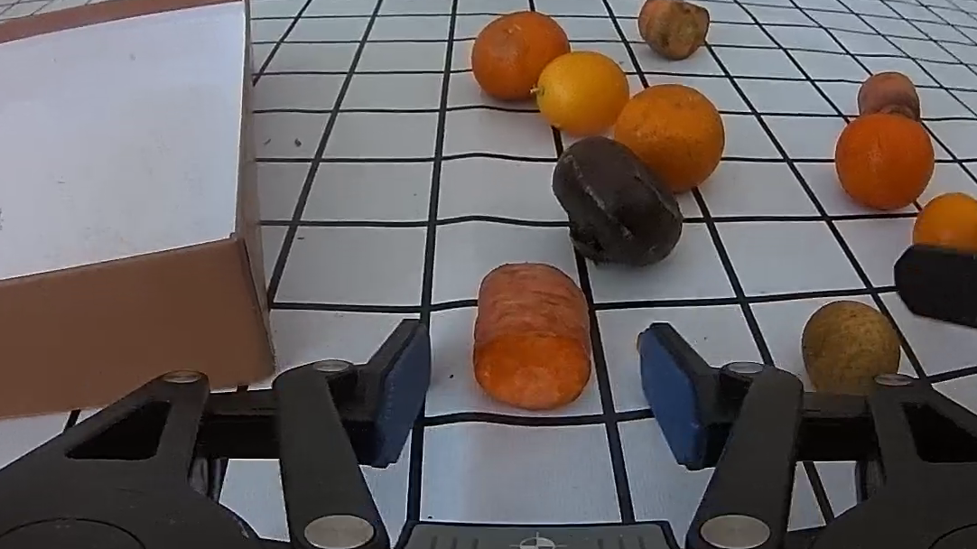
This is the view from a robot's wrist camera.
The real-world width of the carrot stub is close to 2.7cm.
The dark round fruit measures 4.2cm across.
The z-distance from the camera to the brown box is 23.0cm.
